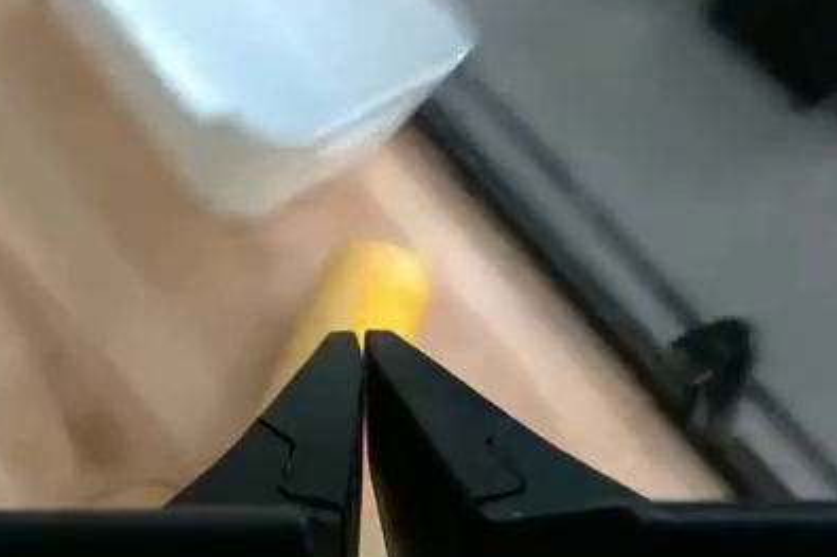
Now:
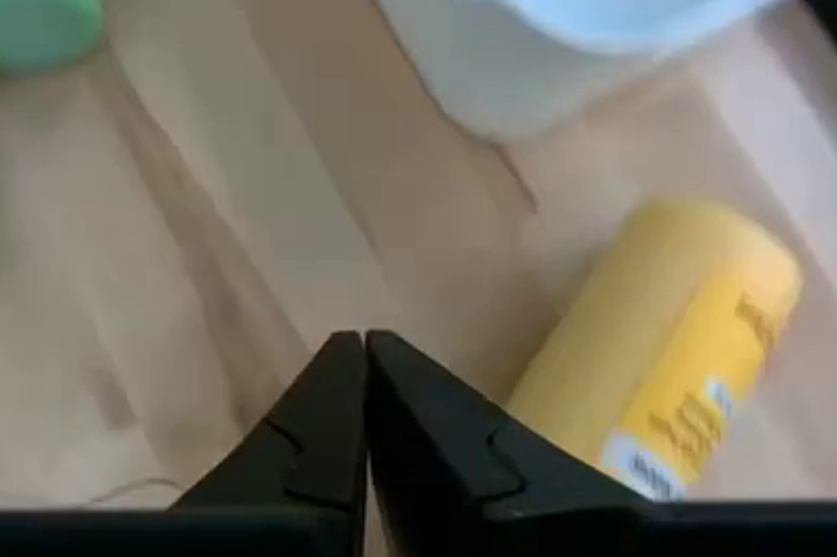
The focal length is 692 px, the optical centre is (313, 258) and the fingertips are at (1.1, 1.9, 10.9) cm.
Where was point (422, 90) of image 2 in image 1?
[185, 194]
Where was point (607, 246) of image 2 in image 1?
[317, 285]
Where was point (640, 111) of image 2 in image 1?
[326, 197]
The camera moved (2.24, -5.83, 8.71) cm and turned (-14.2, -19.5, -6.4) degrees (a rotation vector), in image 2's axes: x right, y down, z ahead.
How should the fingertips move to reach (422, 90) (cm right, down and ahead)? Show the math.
Match in image 1: (185, 194)
Lens distortion: small
Without the rotation = (185, 194) rotated by (14.2, 19.5, 6.4) degrees = (442, 11)
Parallax in y = 11 - 90 = -79 px
Pixels from centre = 11 - 258 = -247 px
Depth = (focal length * move down - pixels from centre * move ahead) / parallax = (692 * (-5.83) - (-247) * 8.71) / (-79) = (-4034.36 - (-2151.37)) / (-79) = -1882.99 / (-79) = 23.8 cm
Right of the camera = (x - centre x) * depth / focal length = (422 - 313) * 23.8 / 692 = 3.7 cm
Down from the camera = (y - centre y) * depth / focal length = (90 - 258) * 23.8 / 692 = -5.8 cm
From the fingertips = (right, down, depth) - fingertips = (3.7, -5.8, 23.8) - (1.1, 1.9, 10.9) = (2.6, -7.7, 12.9) cm
Between the fingers? no
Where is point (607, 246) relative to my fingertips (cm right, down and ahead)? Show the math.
Match in image 1: (317, 285)
Lens distortion: small
Without the rotation = (317, 285) rotated by (14.2, 19.5, 6.4) degrees = (573, 121)
Parallax in y = 121 - 246 = -125 px
Pixels from centre = 121 - 258 = -137 px
Depth = (focal length * move down - pixels from centre * move ahead) / parallax = (692 * (-5.83) - (-137) * 8.71) / (-125) = (-4034.36 - (-1193.27)) / (-125) = -2841.09 / (-125) = 22.7 cm
Right of the camera = (x - centre x) * depth / focal length = (607 - 313) * 22.7 / 692 = 9.6 cm
Down from the camera = (y - centre y) * depth / focal length = (246 - 258) * 22.7 / 692 = -0.4 cm
From the fingertips = (right, down, depth) - fingertips = (9.6, -0.4, 22.7) - (1.1, 1.9, 10.9) = (8.5, -2.3, 11.8) cm
Between the fingers? no
